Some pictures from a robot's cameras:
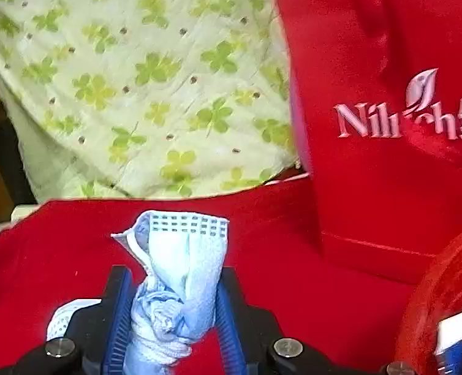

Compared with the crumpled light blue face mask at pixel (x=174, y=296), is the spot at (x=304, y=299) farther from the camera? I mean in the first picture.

yes

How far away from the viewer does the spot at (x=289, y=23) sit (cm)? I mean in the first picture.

36.7

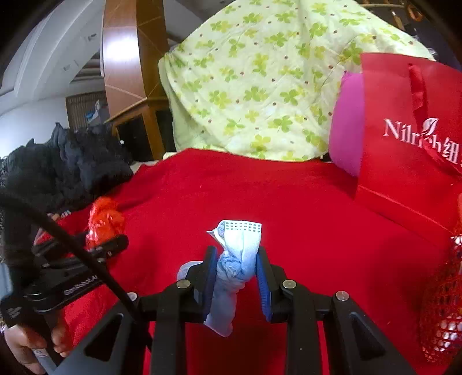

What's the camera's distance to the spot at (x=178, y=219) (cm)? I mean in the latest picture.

41.9

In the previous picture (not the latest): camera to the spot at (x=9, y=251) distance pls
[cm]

70.5

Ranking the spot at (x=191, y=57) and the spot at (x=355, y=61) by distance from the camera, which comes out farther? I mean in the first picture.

spot at (x=191, y=57)

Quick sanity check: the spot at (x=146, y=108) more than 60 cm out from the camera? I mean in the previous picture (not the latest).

yes

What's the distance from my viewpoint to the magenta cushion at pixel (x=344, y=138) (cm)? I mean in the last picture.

43.2

